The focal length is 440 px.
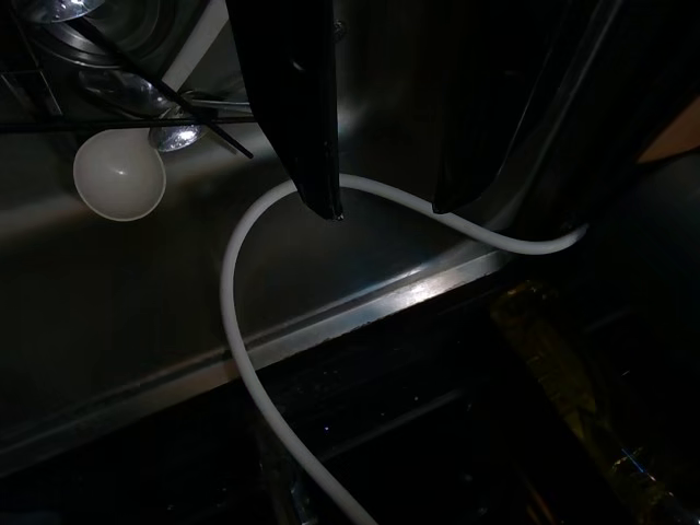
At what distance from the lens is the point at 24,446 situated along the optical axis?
303 mm

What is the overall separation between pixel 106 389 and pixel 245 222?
0.165 meters

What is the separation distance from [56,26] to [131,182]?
0.393ft

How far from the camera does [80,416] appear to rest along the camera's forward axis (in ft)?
1.023

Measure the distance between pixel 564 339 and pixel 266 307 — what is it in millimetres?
281

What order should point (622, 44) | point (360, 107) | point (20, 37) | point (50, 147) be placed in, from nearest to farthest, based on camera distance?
point (622, 44)
point (20, 37)
point (50, 147)
point (360, 107)

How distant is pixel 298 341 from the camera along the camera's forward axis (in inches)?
13.79

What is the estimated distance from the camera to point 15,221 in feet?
1.198

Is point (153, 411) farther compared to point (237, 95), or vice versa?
point (237, 95)

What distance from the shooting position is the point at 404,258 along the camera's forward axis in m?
0.373

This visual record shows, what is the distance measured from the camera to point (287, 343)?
34.8cm

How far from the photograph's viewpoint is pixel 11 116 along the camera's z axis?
317 mm

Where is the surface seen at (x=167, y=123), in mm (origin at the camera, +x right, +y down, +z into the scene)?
(-158, -126, 364)

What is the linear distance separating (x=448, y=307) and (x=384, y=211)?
106mm

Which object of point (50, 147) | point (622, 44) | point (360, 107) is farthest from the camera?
point (360, 107)

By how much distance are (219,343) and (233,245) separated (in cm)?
8.0

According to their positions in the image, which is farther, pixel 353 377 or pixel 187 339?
pixel 353 377

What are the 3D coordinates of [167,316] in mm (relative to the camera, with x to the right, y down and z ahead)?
(-150, 36, 347)

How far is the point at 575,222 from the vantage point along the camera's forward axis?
13.68 inches

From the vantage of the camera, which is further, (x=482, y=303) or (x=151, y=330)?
(x=482, y=303)

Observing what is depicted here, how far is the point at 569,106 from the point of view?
0.899 feet

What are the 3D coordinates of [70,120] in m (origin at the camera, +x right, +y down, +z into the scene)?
(-0.221, -0.118, 0.333)

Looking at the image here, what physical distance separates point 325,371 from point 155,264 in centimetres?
17.3
